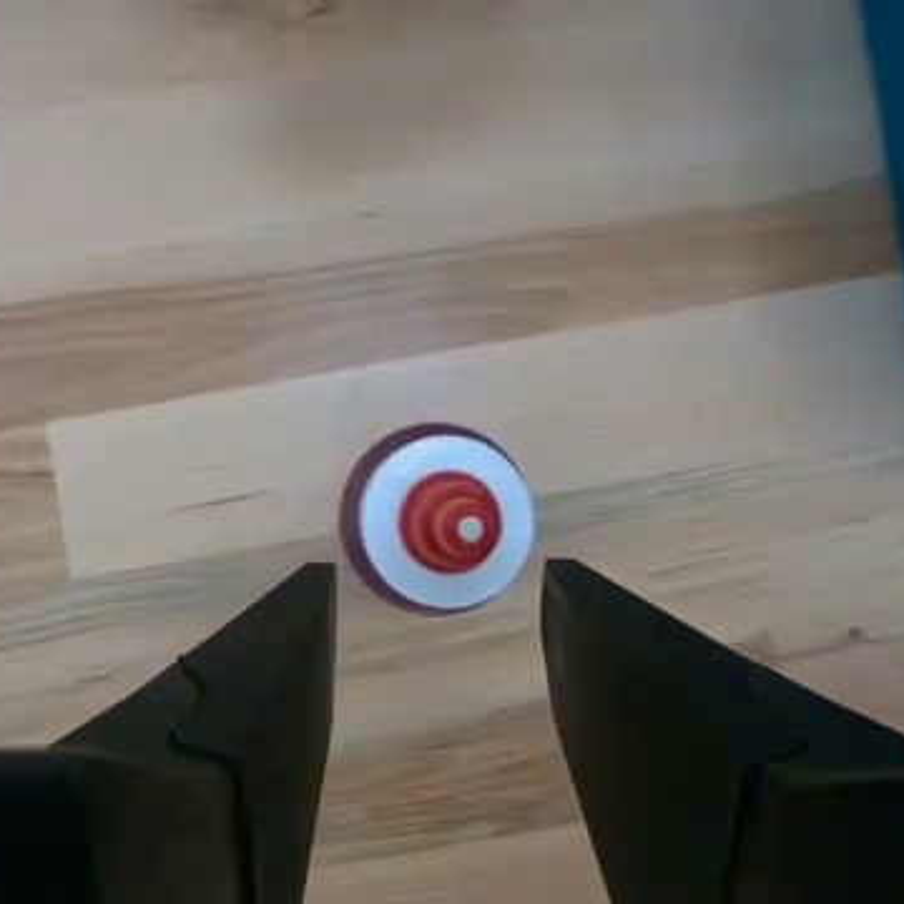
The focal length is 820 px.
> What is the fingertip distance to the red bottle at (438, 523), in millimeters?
15 millimeters
